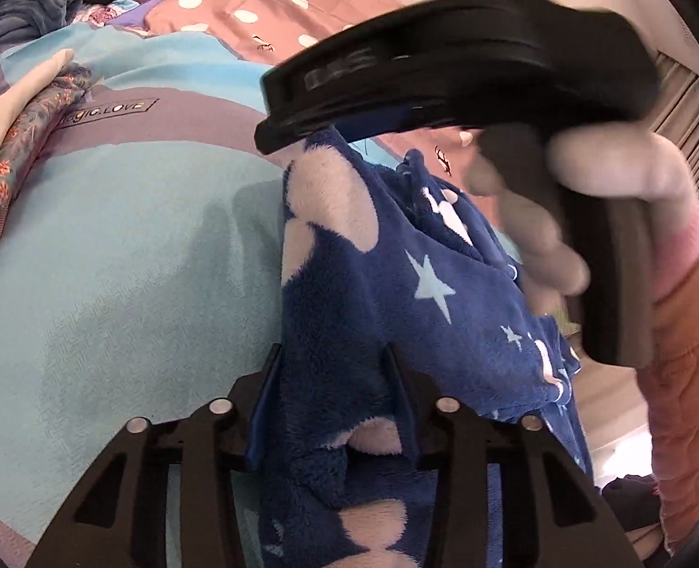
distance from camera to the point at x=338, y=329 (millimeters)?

110 millimeters or so.

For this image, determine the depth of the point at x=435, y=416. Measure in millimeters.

Around 74 millimeters.

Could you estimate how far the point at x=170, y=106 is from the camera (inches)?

Somewhere near 8.2 inches.

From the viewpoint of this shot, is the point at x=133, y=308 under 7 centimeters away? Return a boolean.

false

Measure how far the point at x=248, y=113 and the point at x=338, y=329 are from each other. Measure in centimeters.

Approximately 29.0 centimeters.

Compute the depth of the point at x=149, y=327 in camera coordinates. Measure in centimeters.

I'd say 10.0 centimeters.

